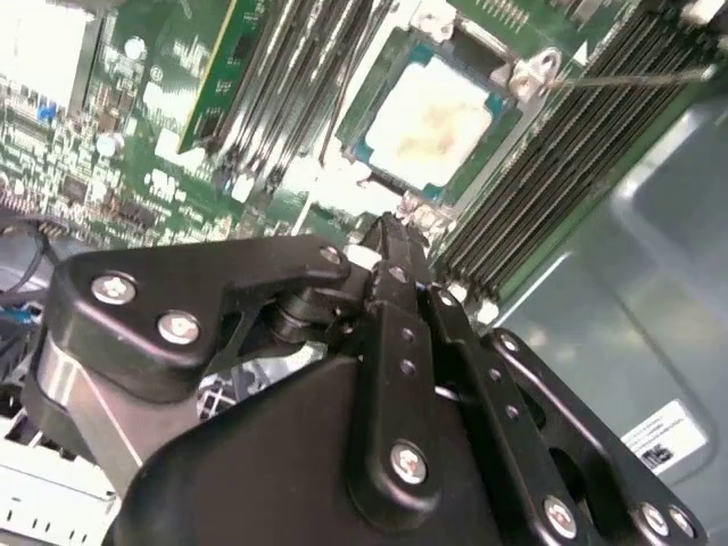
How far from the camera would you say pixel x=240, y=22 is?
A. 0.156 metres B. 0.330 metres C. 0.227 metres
A
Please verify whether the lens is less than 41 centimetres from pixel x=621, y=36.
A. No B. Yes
B
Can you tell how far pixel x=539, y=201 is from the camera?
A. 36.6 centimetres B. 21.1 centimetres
B
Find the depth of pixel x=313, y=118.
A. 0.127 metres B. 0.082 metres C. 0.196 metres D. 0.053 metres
C
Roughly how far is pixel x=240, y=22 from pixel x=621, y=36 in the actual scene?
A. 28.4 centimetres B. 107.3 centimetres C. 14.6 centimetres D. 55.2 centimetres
C
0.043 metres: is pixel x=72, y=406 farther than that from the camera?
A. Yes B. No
A
